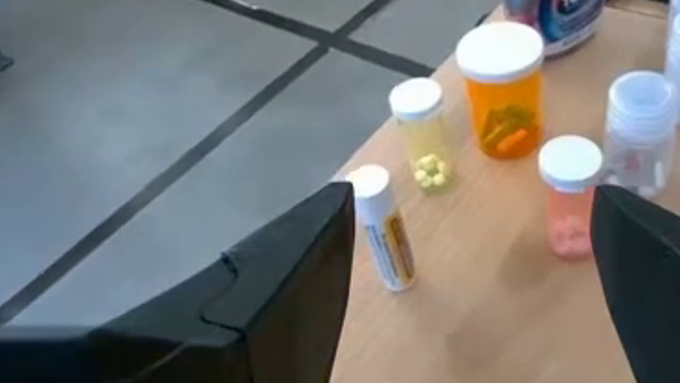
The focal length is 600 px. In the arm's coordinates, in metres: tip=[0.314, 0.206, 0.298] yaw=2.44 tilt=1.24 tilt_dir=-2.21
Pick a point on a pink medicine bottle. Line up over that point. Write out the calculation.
Pink medicine bottle: pixel (570, 153)
Going straight down, the gripper lands: below the image
Gap right in the image ≈ 0.032 m
Gap up in the image ≈ 0.114 m
Image right, in the arm's axes = (cos(yaw), sin(yaw)) = (cos(2.44), sin(2.44)) = (-0.764, 0.645)
Image up, in the arm's axes = (-sin(yaw), cos(yaw)) = (-0.645, -0.764)
Move = gap right × image right + gap up × image up = 0.032 × (-0.764, 0.645) + 0.114 × (-0.645, -0.764) = (-0.098, -0.066) m
New position = tip + move = (0.314, 0.206) + (-0.098, -0.066) = (0.216, 0.140) m
Distance to move = √((-0.098)² + (-0.066)²) = 0.118 m
Lined up to begin with (within 0.02 m)? 0.118 ≥ 0.02, so no
